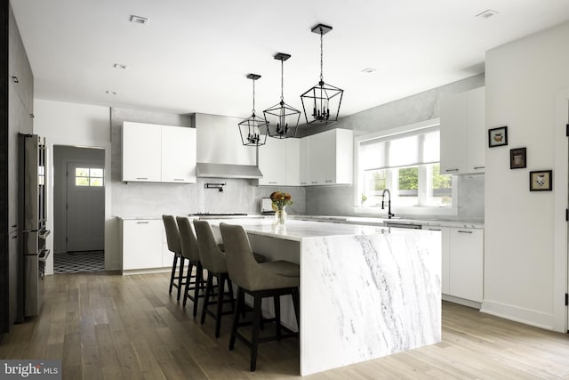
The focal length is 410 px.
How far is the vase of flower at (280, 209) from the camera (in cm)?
381.0
